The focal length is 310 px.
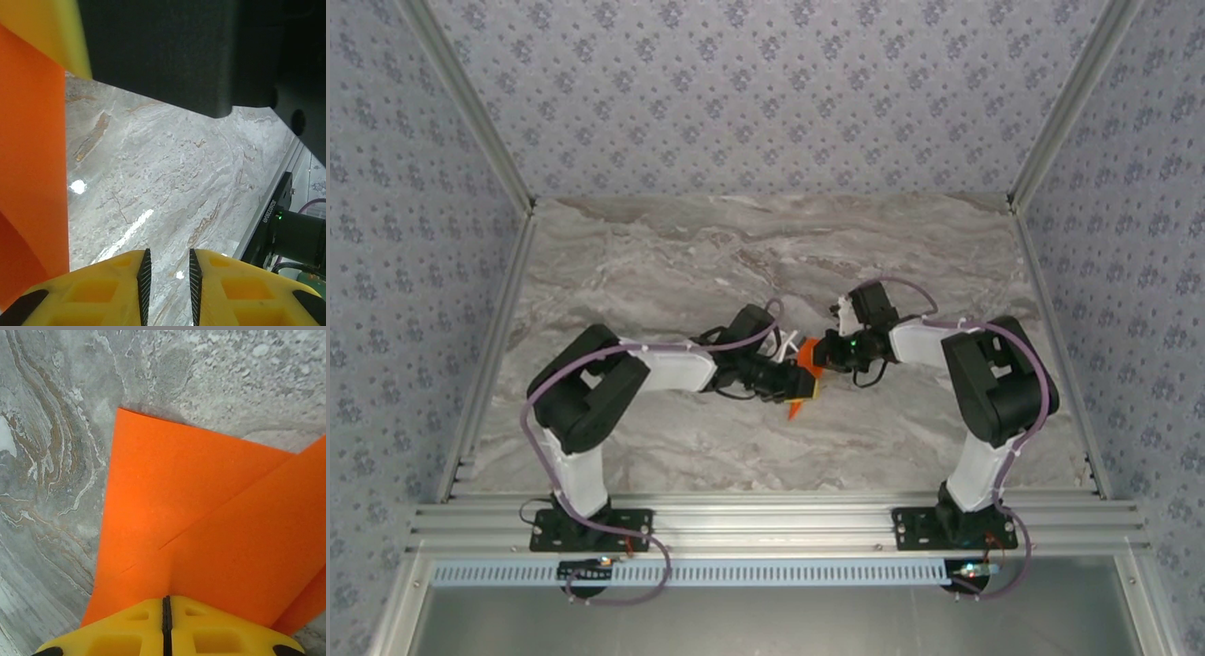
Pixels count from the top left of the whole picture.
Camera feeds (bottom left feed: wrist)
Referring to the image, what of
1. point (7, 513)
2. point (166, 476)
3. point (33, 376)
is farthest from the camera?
point (7, 513)

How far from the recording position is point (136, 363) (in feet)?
0.291

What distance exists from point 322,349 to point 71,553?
0.107 metres

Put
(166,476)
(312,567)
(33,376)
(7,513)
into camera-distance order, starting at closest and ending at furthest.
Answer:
(312,567)
(166,476)
(33,376)
(7,513)

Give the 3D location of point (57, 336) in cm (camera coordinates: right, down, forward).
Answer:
(-3.7, -5.4, 10.8)

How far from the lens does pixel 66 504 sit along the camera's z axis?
4.77 inches

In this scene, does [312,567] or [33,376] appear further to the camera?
[33,376]

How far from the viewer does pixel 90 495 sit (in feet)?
0.364

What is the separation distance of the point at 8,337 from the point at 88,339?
50 millimetres

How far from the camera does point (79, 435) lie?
0.109 m

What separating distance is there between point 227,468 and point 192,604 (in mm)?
38

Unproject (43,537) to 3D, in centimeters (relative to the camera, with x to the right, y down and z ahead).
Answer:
(-5.2, 1.9, 13.5)

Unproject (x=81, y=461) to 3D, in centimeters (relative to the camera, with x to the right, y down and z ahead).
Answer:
(-2.9, -1.1, 11.1)

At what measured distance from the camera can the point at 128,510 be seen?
3.87 inches

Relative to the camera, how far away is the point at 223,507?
0.077 m

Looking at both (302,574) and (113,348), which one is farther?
(113,348)

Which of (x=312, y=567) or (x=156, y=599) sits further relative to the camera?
(x=156, y=599)

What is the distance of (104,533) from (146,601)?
3.1cm

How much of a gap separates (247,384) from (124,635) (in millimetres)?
63

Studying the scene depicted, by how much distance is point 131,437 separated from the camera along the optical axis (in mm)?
93

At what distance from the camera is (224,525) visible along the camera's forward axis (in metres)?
0.077

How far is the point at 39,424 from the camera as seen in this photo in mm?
123
